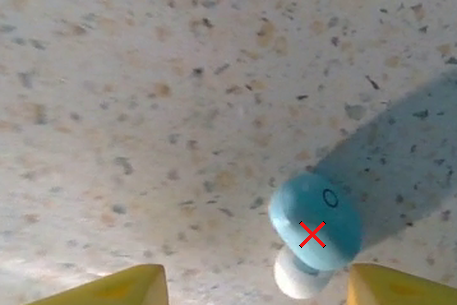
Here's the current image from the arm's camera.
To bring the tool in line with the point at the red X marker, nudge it right.
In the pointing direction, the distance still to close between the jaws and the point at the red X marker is 1.2 cm.
